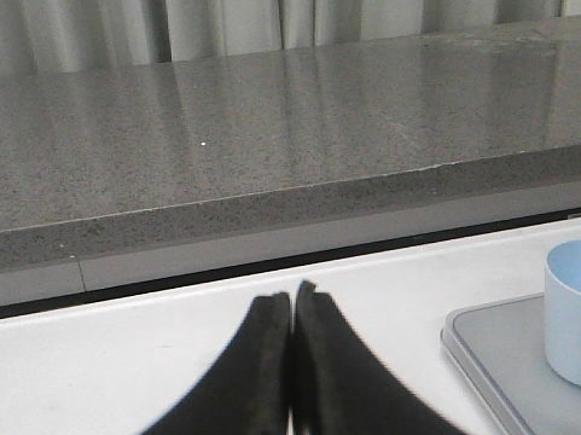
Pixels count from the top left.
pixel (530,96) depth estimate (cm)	79.2
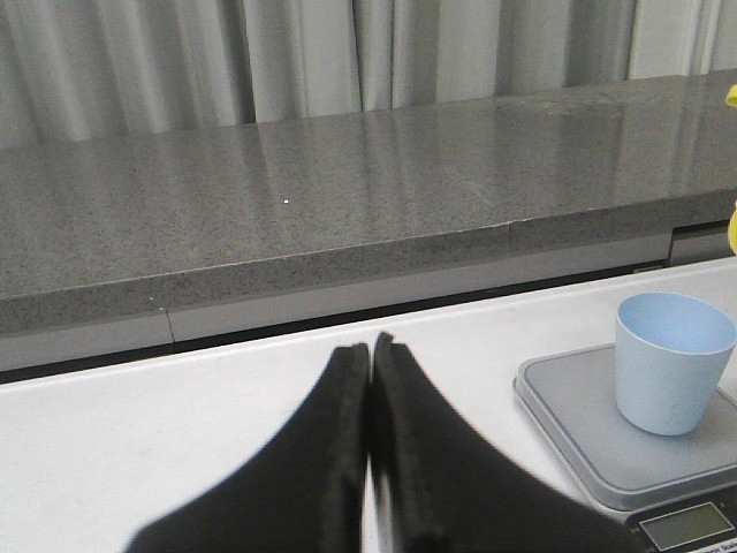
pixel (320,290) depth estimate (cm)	61.0
